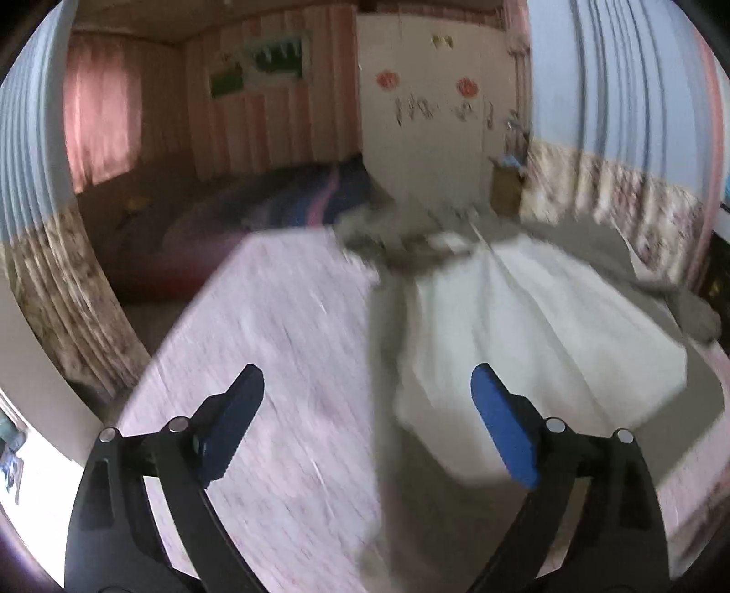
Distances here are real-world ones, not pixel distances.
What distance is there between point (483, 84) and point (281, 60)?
7.283 feet

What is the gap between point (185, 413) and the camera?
0.247 m

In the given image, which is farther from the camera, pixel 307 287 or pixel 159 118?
pixel 159 118

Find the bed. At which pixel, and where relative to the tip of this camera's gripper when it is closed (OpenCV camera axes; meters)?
(283, 328), offset (-0.111, 0.013, 0.239)

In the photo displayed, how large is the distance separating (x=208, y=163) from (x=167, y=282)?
2.239 m

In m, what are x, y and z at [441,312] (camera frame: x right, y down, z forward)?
(0.106, 0.027, 0.383)

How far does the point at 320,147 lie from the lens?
294.9 centimetres

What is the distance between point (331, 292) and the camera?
1.437 feet

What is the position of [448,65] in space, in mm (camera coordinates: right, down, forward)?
(778, -2134, 1924)

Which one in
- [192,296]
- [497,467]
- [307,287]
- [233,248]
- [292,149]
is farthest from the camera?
[292,149]

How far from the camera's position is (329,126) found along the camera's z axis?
2806 mm

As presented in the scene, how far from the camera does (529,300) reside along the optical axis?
0.368 m

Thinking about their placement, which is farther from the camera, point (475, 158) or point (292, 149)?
point (292, 149)

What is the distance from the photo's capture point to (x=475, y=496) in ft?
0.575

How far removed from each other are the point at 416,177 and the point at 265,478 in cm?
276.4

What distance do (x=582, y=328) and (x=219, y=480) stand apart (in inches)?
19.31

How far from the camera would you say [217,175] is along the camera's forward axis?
305.7cm

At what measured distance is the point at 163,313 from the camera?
5.180 feet
